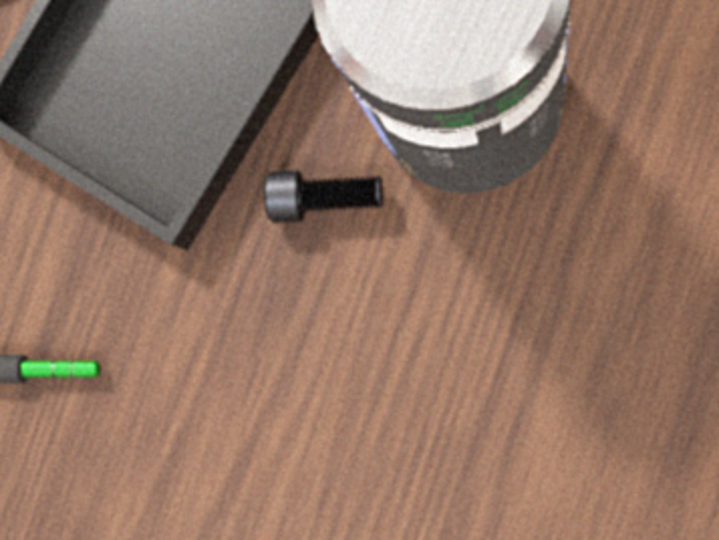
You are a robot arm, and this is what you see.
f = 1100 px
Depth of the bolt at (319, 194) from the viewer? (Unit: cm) About 39.0 cm
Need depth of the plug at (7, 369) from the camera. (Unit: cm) About 40.5 cm
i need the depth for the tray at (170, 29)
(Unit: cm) About 41.9 cm
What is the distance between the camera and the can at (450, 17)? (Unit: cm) About 27.8 cm
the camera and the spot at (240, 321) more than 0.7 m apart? No
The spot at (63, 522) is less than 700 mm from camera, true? Yes
